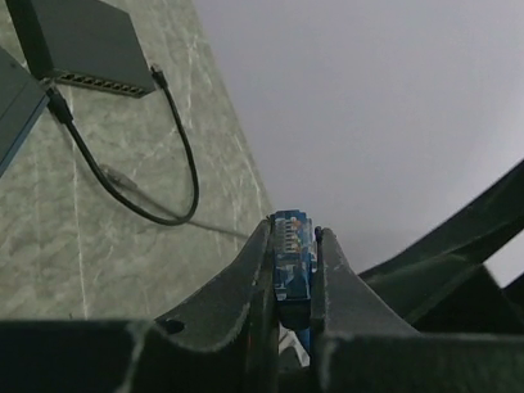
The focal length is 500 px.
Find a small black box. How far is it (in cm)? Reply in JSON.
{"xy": [80, 40], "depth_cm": 48.0}
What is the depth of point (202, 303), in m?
0.09
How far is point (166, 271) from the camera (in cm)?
51.4
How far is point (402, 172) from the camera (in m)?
0.83
